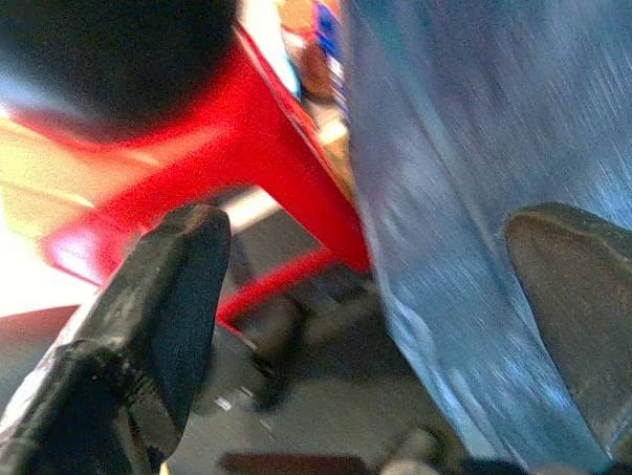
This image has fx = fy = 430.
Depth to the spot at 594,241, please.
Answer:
About 7.4 cm.
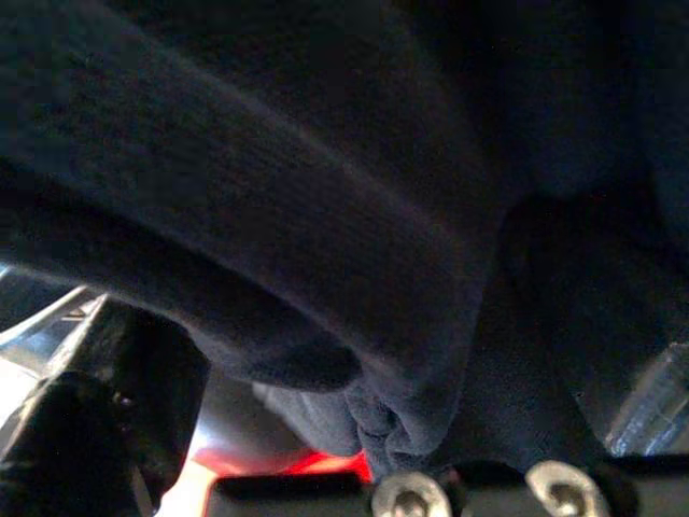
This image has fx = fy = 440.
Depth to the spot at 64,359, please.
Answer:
About 6.3 cm.
